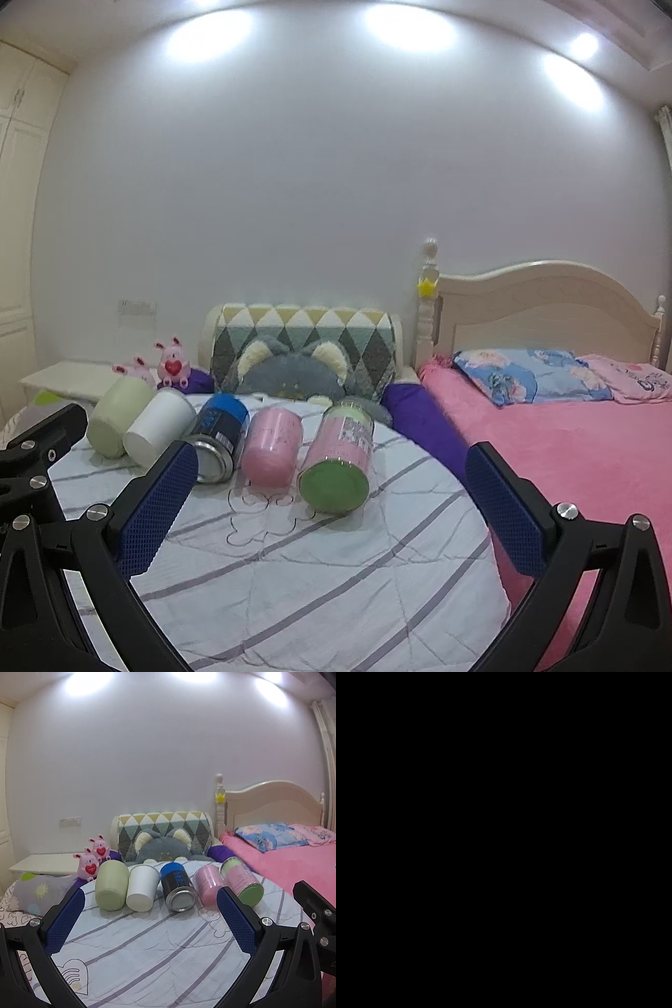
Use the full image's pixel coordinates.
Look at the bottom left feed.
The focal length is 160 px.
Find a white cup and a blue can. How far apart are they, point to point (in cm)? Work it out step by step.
White cup: at (142, 888), depth ≈ 29.4 cm
Blue can: at (177, 888), depth ≈ 27.6 cm
Gap in the image plane ≈ 6.4 cm
Depth gap = 29.4 - 27.6 = 1.8 cm
Total distance = √(gap in the image plane² + depth gap²) = √(6.4² + 1.8²) = 6.6 cm
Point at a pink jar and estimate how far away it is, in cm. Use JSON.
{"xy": [243, 881], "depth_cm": 26.1}
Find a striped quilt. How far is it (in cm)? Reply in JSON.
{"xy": [143, 951], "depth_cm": 20.0}
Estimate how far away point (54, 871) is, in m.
1.032
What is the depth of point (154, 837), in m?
0.998
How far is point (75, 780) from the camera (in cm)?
117.6
